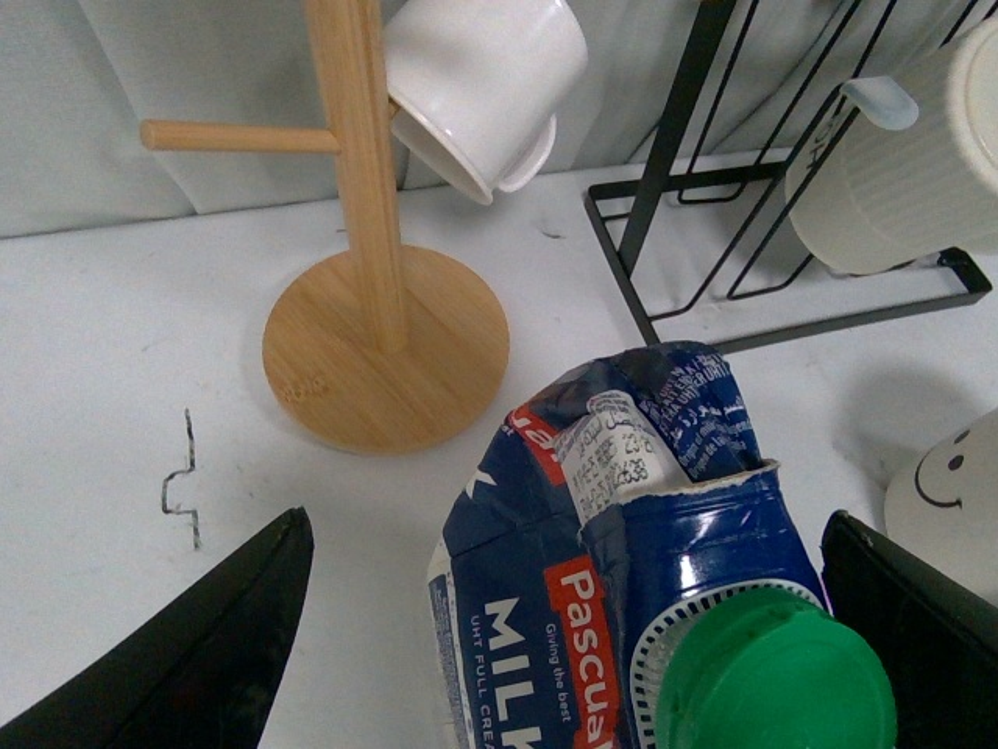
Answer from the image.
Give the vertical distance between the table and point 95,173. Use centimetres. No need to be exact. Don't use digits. five centimetres
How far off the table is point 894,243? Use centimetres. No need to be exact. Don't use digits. nine centimetres
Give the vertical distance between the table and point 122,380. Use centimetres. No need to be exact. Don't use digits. zero centimetres
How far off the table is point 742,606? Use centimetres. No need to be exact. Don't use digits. twenty-one centimetres
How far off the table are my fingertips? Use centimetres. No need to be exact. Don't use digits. nineteen centimetres
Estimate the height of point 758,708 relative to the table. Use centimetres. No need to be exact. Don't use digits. twenty-one centimetres
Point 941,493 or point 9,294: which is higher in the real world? point 941,493
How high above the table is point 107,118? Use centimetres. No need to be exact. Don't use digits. nine centimetres
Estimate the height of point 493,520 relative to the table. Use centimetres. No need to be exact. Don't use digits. thirteen centimetres
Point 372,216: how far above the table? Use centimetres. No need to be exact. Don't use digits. eleven centimetres
